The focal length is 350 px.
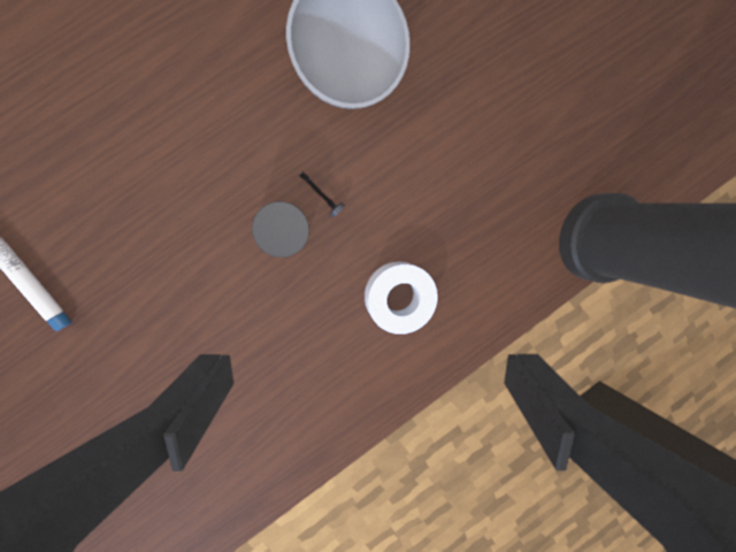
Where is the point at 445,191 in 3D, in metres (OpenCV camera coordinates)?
(0.072, -0.078, 0.326)

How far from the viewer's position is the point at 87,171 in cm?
27.0

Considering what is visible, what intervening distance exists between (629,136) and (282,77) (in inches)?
13.28

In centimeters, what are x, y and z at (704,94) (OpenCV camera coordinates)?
(34.2, -18.4, 35.9)

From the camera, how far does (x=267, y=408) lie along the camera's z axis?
0.334 metres

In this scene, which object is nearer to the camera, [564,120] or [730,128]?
[564,120]

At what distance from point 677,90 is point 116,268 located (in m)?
0.548

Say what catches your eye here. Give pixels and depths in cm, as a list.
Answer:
- cylinder (281, 229): 27.4 cm
- bowl (349, 48): 28.4 cm
- bolt (323, 196): 29.8 cm
- marker (31, 288): 26.8 cm

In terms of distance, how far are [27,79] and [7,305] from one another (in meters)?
0.170

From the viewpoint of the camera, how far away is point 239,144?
0.286 metres

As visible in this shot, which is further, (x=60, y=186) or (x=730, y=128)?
(x=730, y=128)

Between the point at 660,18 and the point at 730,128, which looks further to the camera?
the point at 730,128

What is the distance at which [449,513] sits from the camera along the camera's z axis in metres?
1.208

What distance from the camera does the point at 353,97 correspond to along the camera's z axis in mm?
287

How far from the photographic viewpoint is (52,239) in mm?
274

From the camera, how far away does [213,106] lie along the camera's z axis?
27.7 cm

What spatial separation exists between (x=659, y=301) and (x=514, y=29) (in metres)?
1.285

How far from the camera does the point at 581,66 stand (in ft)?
1.077
